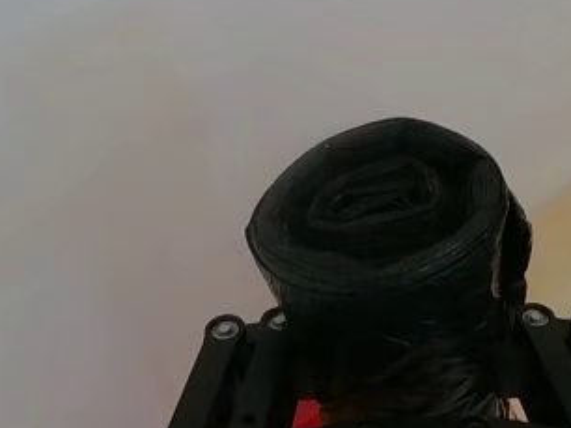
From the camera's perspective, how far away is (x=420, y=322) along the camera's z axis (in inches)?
5.12

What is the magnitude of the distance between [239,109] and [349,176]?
0.17 metres

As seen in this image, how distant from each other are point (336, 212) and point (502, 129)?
29.7 cm

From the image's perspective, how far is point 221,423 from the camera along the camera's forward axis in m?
0.14

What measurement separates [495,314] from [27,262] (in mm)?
200

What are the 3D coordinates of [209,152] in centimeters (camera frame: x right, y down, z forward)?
(-3.0, -2.6, 31.0)

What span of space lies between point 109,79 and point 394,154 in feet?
0.51

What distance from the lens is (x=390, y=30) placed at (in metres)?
0.33

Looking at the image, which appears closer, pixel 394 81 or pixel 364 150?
pixel 364 150

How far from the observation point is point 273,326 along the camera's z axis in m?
0.16

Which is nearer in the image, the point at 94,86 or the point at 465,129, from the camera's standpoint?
the point at 94,86

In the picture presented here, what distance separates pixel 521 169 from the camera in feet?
1.45

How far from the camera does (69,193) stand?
0.928 ft

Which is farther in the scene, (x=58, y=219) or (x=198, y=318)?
(x=198, y=318)

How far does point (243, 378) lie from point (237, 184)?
0.605ft

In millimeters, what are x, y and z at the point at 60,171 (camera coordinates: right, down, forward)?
(-80, -16, 277)

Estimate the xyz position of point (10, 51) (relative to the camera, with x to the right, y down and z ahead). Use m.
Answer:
(-0.088, -0.053, 0.248)

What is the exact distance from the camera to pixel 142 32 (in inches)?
10.63

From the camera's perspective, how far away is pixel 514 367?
14.6cm

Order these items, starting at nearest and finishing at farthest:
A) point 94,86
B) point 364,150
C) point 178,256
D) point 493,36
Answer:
point 364,150 → point 94,86 → point 178,256 → point 493,36

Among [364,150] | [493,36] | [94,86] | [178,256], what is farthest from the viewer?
[493,36]

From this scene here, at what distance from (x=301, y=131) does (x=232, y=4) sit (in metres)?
0.07

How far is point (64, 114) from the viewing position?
268 millimetres
